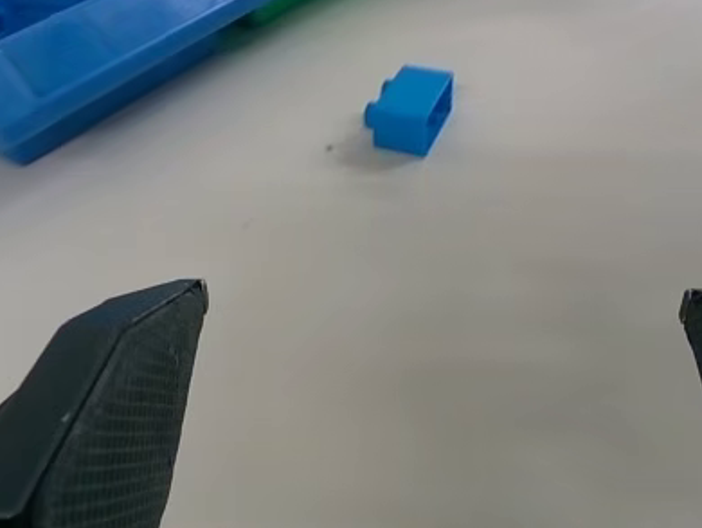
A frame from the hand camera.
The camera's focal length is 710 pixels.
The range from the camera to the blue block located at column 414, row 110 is 22.5 centimetres.
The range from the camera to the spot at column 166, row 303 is 8.8 centimetres.
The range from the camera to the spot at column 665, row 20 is 29.2 centimetres.
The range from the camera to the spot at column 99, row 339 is 7.5 centimetres.
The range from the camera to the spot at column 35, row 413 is 6.6 centimetres.
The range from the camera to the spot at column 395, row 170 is 22.9 centimetres.
